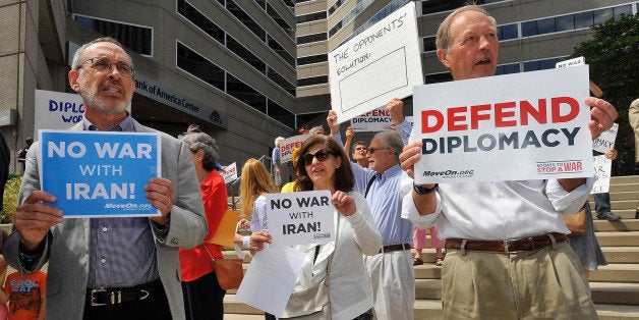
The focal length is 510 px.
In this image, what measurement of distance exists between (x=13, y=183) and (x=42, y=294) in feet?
18.8

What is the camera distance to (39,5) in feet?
53.8

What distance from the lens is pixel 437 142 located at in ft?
7.60

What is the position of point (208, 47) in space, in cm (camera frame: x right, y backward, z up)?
(-689, -3170, 695)

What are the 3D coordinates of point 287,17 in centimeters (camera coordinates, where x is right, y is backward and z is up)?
(-297, -4756, 1317)

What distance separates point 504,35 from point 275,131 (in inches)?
754

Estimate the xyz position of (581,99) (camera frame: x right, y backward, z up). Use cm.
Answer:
(110, -216, 26)

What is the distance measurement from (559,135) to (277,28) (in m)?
43.9

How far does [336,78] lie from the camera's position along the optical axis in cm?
443

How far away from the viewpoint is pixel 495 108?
228cm

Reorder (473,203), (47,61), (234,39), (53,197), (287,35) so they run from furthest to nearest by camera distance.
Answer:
(287,35), (234,39), (47,61), (473,203), (53,197)

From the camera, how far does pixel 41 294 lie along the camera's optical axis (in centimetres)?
406

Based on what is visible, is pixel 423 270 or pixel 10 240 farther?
pixel 423 270

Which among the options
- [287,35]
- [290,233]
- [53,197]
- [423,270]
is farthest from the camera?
[287,35]

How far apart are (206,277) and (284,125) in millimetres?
40849

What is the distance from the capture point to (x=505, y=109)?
2270mm

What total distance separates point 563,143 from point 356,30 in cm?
4678

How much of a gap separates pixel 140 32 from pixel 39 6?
9.79 metres

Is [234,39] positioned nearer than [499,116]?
No

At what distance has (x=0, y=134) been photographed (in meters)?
2.13

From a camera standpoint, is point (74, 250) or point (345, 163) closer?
point (74, 250)

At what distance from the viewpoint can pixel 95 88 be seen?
242 centimetres

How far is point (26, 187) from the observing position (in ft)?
7.52
